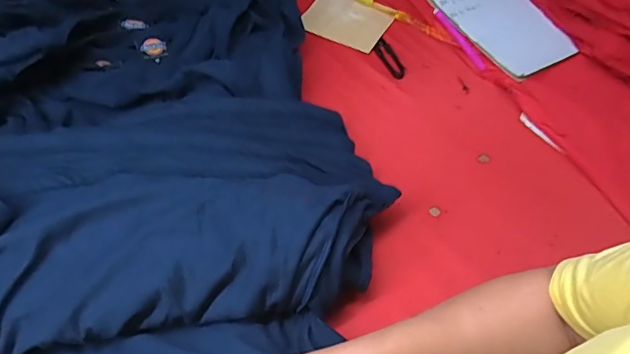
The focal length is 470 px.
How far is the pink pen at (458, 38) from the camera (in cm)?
66.9
